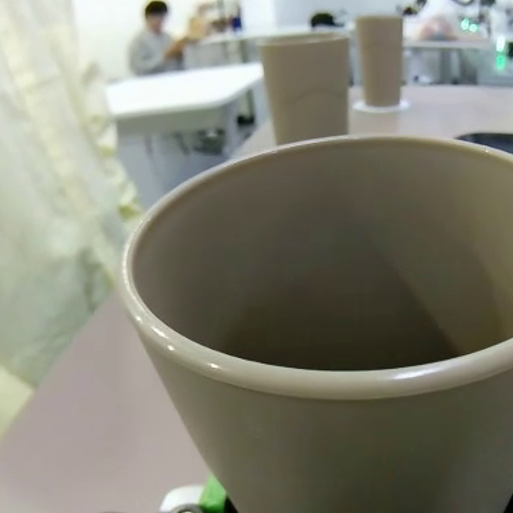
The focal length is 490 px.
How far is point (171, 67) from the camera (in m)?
3.277
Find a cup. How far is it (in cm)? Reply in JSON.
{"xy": [306, 67], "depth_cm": 39.6}
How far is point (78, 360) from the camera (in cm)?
29.7
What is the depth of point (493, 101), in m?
0.842
